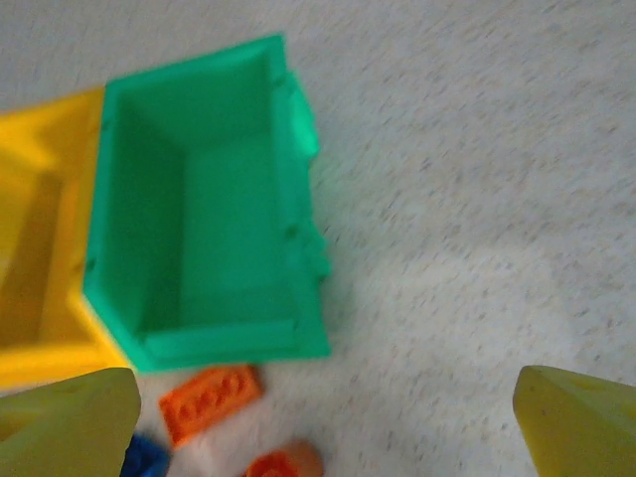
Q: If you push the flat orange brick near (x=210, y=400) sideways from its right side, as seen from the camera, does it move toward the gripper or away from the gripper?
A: away from the gripper
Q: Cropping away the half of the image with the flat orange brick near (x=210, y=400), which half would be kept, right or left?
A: right
